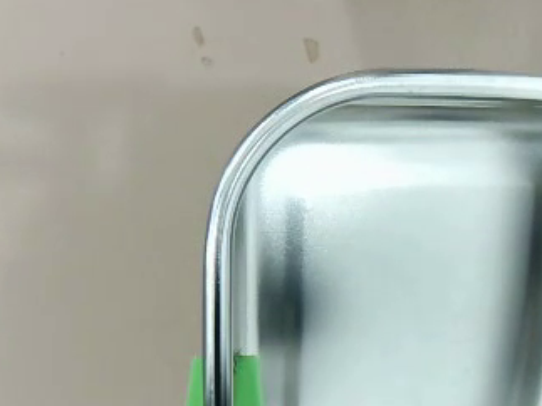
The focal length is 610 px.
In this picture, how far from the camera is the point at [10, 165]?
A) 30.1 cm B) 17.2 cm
A
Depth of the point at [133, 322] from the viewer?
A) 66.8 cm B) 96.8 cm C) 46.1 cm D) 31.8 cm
D
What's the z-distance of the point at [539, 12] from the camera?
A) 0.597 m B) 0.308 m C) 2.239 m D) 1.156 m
B
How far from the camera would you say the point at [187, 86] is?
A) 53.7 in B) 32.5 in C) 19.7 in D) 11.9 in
D
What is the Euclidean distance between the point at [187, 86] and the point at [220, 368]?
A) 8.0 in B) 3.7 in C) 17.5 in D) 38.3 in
A
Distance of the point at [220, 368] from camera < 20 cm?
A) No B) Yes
B
